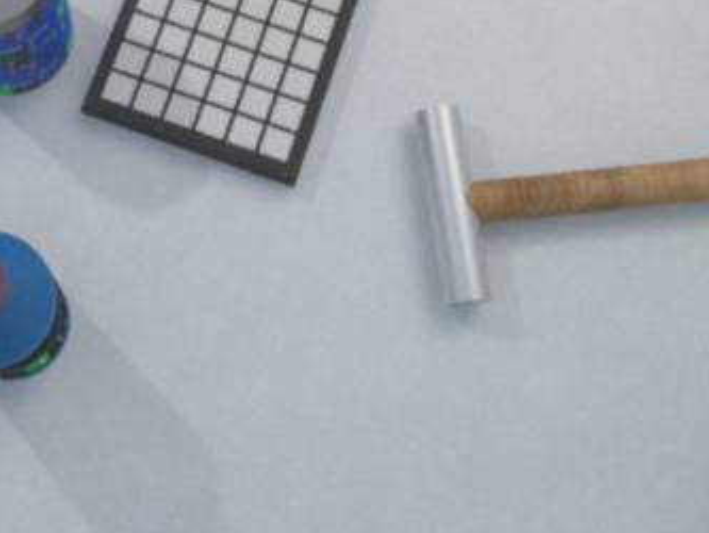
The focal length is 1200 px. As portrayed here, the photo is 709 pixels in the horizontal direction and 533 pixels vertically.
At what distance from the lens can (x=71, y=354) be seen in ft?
2.157

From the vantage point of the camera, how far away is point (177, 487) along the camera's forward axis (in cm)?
65.6

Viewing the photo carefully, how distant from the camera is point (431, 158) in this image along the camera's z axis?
68.3 centimetres

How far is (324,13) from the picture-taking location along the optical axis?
27.29 inches

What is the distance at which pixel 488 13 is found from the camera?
0.726 meters
